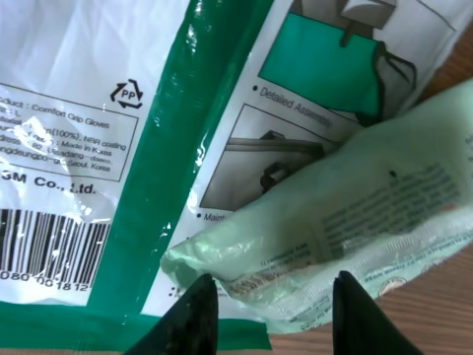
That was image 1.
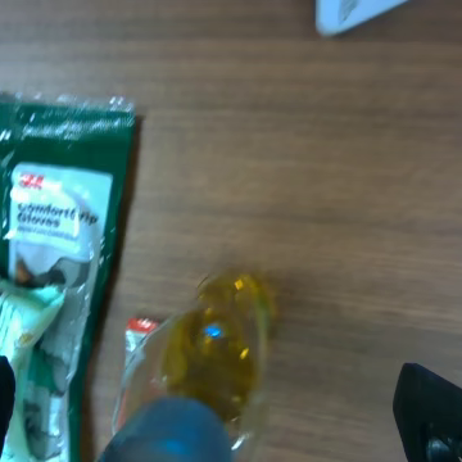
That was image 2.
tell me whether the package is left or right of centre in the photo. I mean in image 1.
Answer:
Left
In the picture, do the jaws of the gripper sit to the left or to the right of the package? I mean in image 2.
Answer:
Right
